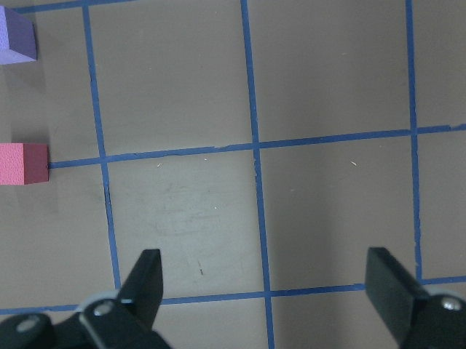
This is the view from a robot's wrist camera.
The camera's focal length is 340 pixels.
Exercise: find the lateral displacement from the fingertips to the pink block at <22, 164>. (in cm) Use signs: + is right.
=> -32.1
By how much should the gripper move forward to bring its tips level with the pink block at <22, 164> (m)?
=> 0.312
